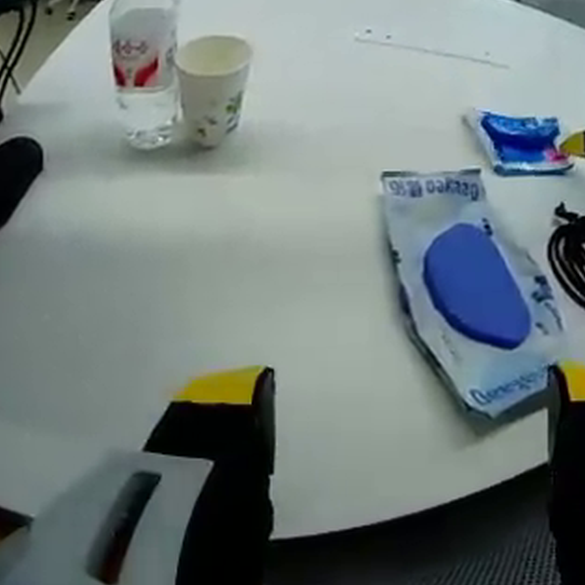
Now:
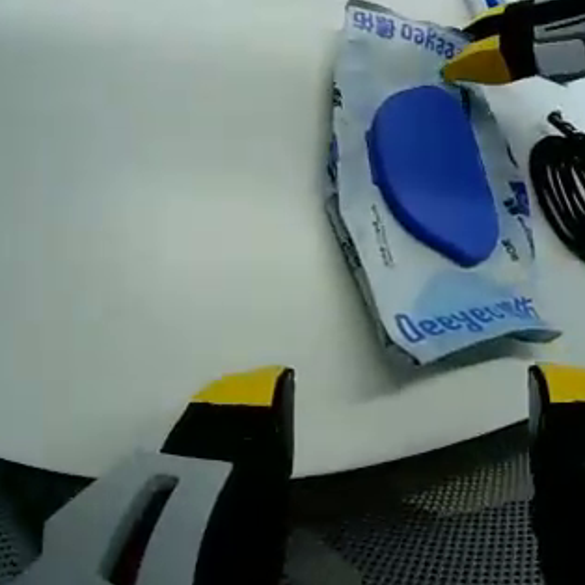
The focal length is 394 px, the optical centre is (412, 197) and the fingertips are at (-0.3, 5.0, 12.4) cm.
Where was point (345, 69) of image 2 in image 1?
[395, 231]
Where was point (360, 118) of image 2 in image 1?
[415, 265]
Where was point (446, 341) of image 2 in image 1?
[506, 400]
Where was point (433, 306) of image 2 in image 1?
[494, 380]
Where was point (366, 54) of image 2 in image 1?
[406, 215]
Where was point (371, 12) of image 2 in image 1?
[401, 178]
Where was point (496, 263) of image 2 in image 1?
[533, 341]
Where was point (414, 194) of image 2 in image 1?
[465, 309]
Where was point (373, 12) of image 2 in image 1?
[402, 178]
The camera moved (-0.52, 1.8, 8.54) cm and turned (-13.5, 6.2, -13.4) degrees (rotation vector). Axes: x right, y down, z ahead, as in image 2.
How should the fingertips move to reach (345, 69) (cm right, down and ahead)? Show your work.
In image 1: (395, 231)
Lens distortion: too large to triangulate
Depth by eye ≈ 20.1 cm
Right of the camera ≈ -3.6 cm
Down from the camera ≈ -6.8 cm
From the fingertips = (right, down, depth) − fingertips = (-3.6, -6.8, 20.1) − (-0.3, 5.0, 12.4) = (-3.3, -11.8, 7.7) cm
Would the fingertips close on that exact spot? no
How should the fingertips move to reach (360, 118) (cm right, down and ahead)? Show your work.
In image 1: (415, 265)
Lens distortion: small
Corrected for the turn = (415, 265) rotated by (13.5, -6.2, 13.4) degrees = (368, 166)
Disparity in y = 166 − 118 = 48 px
Pixels from centre = 166 − 197 = -31 px
Depth = (focal length × move down − pixels from centre × move ahead) / disparity = (394 × 1.8 − (-31) × 8.54) / 48 = (709.2 − (-264.74)) / 48 = 973.94 / 48 = 20.3 cm
Right of the camera = (x − centre x) × depth / focal length = (360 − 412) × 20.3 / 394 = -2.7 cm
Down from the camera = (y − centre y) × depth / focal length = (118 − 197) × 20.3 / 394 = -4.1 cm
From the fingertips = (right, down, depth) − fingertips = (-2.7, -4.1, 20.3) − (-0.3, 5.0, 12.4) = (-2.4, -9.1, 7.9) cm
Would the fingertips close on that exact spot? no
